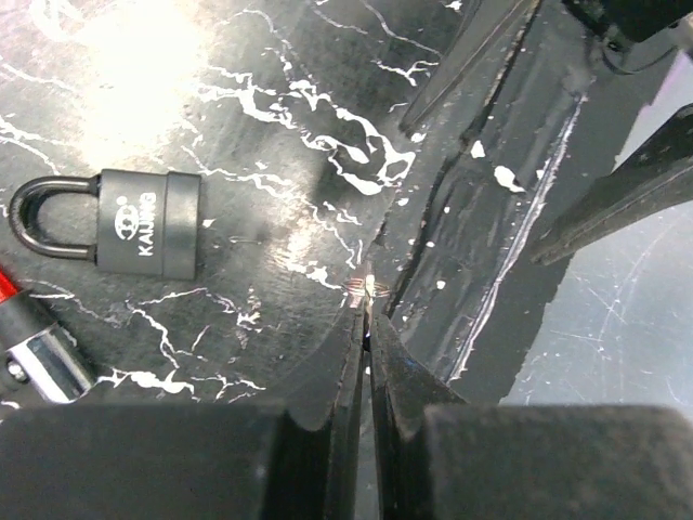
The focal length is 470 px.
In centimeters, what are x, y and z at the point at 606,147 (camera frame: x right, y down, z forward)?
(20.4, -8.8, 35.3)

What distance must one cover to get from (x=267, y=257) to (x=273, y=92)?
0.097 metres

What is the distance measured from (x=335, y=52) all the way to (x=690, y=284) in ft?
1.216

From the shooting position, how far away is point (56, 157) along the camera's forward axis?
0.813 feet

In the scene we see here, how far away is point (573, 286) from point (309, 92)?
249 mm

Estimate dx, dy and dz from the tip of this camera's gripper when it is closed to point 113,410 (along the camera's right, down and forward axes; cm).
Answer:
(-2.3, -0.8, -11.5)

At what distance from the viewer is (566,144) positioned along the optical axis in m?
0.342

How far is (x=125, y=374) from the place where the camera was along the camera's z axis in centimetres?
27.2

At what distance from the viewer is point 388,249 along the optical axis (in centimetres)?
31.3

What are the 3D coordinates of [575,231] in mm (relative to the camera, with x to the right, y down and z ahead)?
(70, -9, 139)

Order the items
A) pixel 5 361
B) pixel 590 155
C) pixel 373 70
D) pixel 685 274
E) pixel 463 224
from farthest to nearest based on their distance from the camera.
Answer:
pixel 685 274
pixel 590 155
pixel 463 224
pixel 373 70
pixel 5 361

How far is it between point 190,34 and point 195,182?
0.084 metres

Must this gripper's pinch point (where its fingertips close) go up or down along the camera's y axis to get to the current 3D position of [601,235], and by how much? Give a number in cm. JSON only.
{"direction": "up", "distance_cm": 2.6}

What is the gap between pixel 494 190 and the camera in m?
0.331

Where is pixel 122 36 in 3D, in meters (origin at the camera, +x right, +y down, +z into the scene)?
(-0.116, -0.116, 0.249)

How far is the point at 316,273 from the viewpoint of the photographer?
29.8 centimetres

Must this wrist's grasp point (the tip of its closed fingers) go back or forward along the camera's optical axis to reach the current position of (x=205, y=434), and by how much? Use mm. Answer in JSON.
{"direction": "back", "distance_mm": 117}

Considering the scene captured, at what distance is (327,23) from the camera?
0.279m

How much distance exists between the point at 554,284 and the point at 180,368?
0.274 metres

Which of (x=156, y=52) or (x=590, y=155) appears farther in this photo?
(x=590, y=155)

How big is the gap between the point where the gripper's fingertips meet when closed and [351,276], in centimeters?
15.7

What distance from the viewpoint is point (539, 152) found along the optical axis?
1.106 feet

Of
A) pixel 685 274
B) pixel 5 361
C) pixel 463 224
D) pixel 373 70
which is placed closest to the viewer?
pixel 5 361

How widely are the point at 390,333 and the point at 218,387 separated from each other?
0.202 m

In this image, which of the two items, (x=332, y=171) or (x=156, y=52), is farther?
(x=332, y=171)

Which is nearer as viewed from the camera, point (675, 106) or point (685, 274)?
point (675, 106)

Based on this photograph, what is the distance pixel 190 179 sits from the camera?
0.244 m
